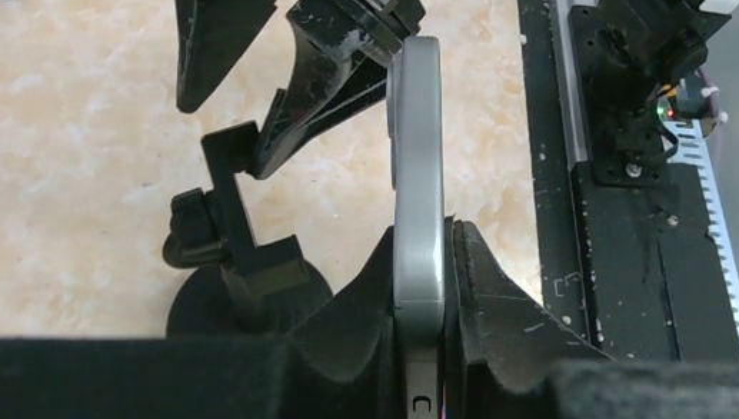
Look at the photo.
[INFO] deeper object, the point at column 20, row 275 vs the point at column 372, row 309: The point at column 20, row 275.
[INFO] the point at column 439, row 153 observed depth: 10.5 centimetres.
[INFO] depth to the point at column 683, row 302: 47.0 centimetres.
